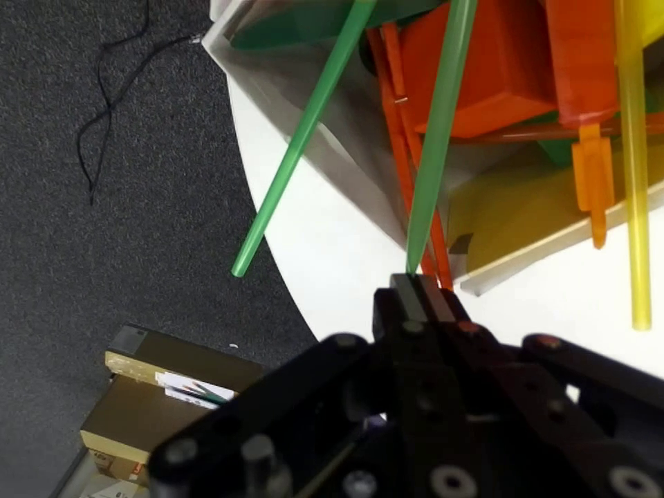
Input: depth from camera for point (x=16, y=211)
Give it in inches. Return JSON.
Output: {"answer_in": 63.6}
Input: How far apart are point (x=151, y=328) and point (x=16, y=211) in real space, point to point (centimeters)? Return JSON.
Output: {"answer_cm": 64.6}
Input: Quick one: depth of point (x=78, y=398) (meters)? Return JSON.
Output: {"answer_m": 2.472}
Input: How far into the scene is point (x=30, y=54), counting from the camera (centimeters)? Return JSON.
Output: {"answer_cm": 120.3}
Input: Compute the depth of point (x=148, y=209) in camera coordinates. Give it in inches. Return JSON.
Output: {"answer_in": 57.5}
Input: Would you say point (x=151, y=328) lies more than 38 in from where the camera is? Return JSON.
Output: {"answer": true}
